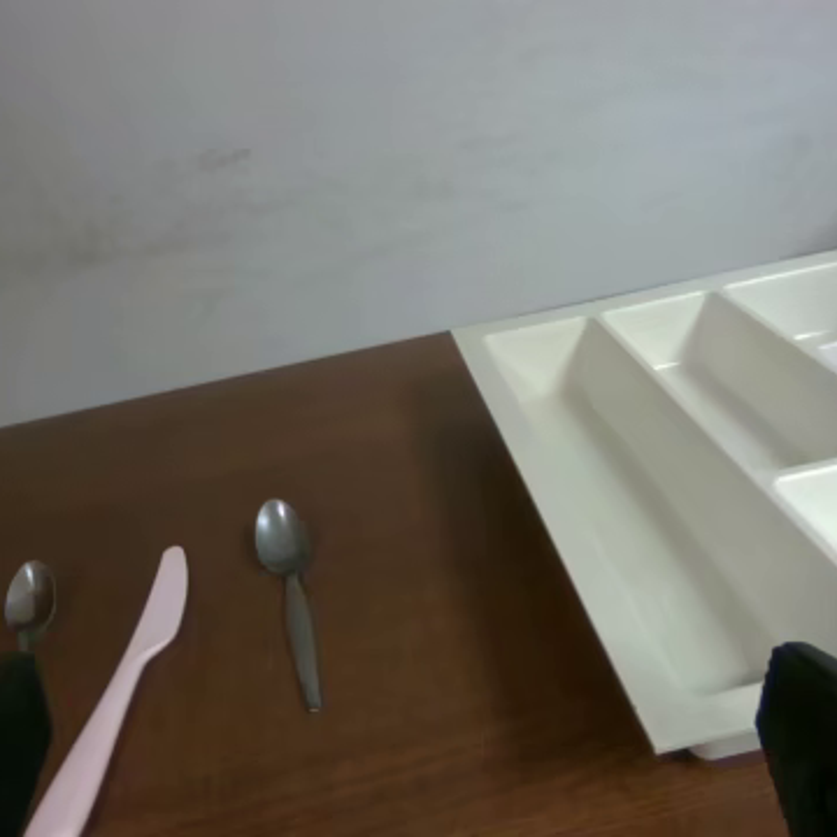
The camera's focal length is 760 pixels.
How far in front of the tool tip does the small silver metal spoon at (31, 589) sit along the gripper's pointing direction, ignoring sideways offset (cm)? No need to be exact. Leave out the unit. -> 25
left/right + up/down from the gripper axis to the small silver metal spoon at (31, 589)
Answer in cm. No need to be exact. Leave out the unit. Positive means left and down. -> 20, 18
